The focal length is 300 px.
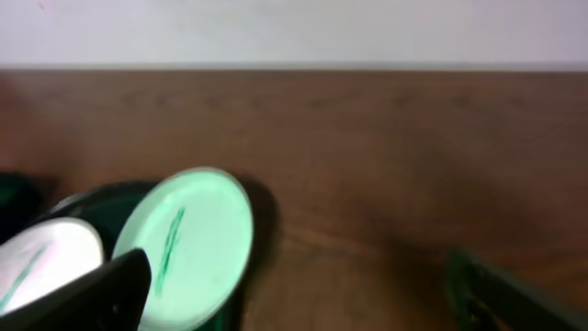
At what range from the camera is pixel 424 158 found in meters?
0.393

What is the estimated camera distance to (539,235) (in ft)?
1.018

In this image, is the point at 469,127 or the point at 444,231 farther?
the point at 469,127

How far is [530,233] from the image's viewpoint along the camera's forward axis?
31.2 centimetres

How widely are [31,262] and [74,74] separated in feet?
1.617

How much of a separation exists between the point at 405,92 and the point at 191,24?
394 millimetres

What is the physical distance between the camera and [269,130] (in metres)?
0.473

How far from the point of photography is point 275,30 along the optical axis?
0.510 m

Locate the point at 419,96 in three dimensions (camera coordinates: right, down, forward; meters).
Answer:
(0.201, -0.107, 0.466)

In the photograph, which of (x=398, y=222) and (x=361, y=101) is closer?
(x=398, y=222)

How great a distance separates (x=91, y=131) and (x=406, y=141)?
1.803ft

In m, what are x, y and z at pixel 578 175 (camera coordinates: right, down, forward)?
(0.334, 0.013, 0.344)

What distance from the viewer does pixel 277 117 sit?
0.490 meters

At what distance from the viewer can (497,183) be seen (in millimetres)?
354

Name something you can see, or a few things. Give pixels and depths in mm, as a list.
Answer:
- back mint plate [187, 241]: 355 mm

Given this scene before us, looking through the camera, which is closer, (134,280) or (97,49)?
(134,280)

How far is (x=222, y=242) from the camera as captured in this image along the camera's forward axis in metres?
0.340

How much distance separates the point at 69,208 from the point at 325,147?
1.249 ft
